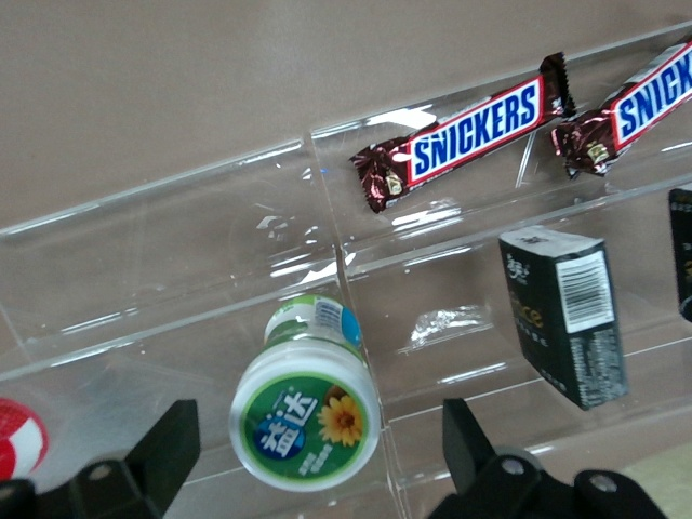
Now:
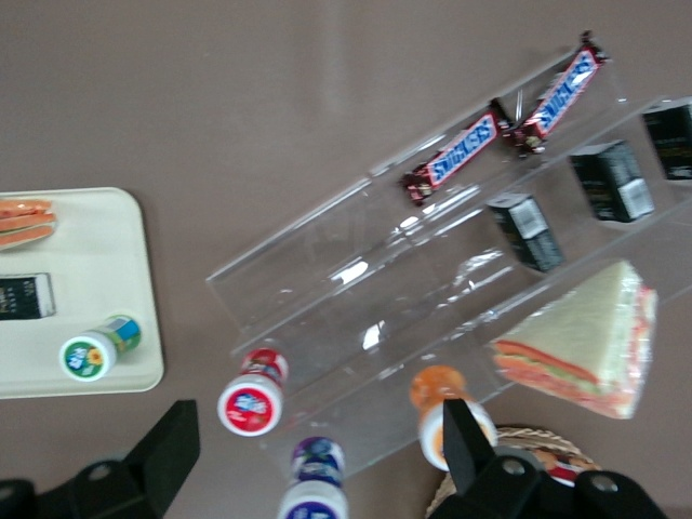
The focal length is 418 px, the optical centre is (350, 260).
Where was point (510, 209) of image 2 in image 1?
[558, 262]
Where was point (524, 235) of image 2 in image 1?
[572, 324]
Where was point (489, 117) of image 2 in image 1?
[536, 86]
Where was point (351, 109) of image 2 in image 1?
[307, 15]
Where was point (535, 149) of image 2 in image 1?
[599, 167]
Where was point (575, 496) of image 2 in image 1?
on the gripper
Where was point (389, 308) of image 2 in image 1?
hidden
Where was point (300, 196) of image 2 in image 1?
[182, 139]
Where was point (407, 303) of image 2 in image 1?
hidden
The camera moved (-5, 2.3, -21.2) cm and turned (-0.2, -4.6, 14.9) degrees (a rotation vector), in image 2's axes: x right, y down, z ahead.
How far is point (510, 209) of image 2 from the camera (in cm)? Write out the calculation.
Same point in image 1: (558, 262)
Lens distortion: small
Without the rotation = (558, 262) rotated by (0.2, 4.6, -14.9) degrees = (594, 200)
Parallax in x = 594 - 510 = 84 px
Pixels from centre = 594 - 350 = 244 px
Depth = (focal length · move right - pixels from centre · move ahead) / parallax = (418 · (-5) - 244 · (-21.2)) / 84 = (-2090 - (-5172.8)) / 84 = 3082.8 / 84 = 36.7 cm
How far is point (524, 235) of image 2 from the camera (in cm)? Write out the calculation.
Same point in image 1: (572, 324)
Lens distortion: small
Without the rotation = (572, 324) rotated by (0.2, 4.6, -14.9) degrees = (626, 259)
Parallax in x = 626 - 524 = 102 px
Pixels from centre = 626 - 350 = 276 px
Depth = (focal length · move right - pixels from centre · move ahead) / parallax = (418 · (-5) - 276 · (-21.2)) / 102 = (-2090 - (-5851.2)) / 102 = 3761.2 / 102 = 36.9 cm
